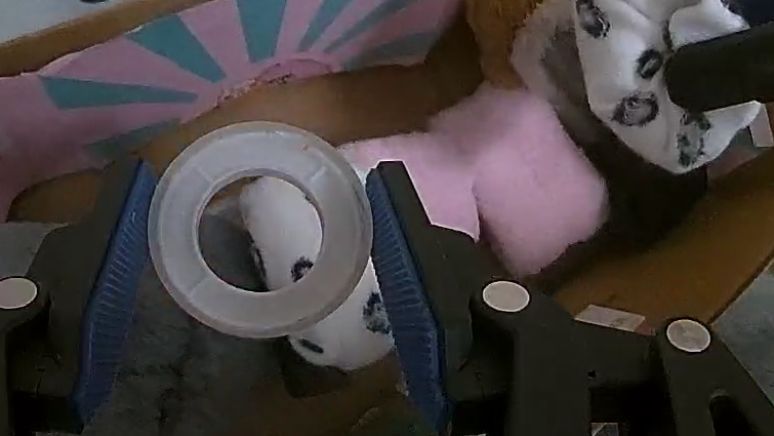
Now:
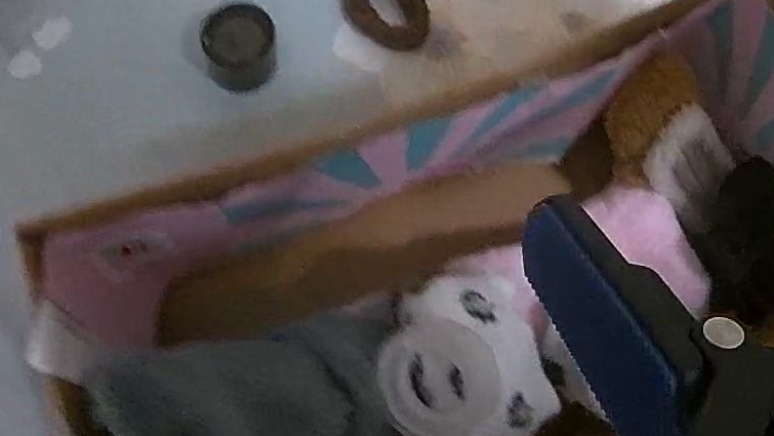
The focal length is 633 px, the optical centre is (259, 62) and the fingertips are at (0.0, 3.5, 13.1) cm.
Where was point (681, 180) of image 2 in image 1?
[554, 74]
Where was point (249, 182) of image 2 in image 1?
[70, 52]
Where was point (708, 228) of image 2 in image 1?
[595, 130]
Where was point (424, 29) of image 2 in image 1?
out of view
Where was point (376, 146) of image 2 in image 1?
[205, 18]
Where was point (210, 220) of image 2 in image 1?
[35, 100]
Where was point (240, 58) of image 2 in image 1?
out of view
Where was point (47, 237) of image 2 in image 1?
out of view
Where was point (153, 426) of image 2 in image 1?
out of view
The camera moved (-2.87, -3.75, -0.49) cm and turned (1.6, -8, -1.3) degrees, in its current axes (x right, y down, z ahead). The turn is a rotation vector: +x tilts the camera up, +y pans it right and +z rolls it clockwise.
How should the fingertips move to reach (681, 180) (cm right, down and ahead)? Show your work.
In image 1: (554, 74)
Lens distortion: too large to triangulate
Depth by eye ≈ 24.4 cm
Right of the camera ≈ 19.7 cm
Down from the camera ≈ 5.5 cm
From the fingertips = (right, down, depth) − fingertips = (19.7, 5.5, 24.4) − (0.0, 3.5, 13.1) = (19.7, 2.0, 11.3) cm
Is that point where the fingertips would close? no
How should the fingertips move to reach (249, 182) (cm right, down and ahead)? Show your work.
In image 1: (70, 52)
Lens distortion: small
With the camera's turn undone = (70, 52) rotated by (-1.6, 8, 1.3) degrees = (163, 67)
Disparity in y = 67 − 182 = -115 px
Pixels from centre = 67 − 62 = 5 px
Depth = (focal length × move down − pixels from centre × move ahead) ÷ disparity = (633 × (-3.75) − 5 × (-0.49)) ÷ (-115) = (-2373.75 − (-2.45)) ÷ (-115) = -2371.3 ÷ (-115) = 20.6 cm
Right of the camera = (x − centre x) × depth ÷ focal length = (249 − 259) × 20.6 ÷ 633 = -0.3 cm
Down from the camera = (y − centre y) × depth ÷ focal length = (182 − 62) × 20.6 ÷ 633 = 3.9 cm
From the fingertips = (right, down, depth) − fingertips = (-0.3, 3.9, 20.6) − (0.0, 3.5, 13.1) = (-0.3, 0.4, 7.5) cm
Is that point where the fingertips would close? no
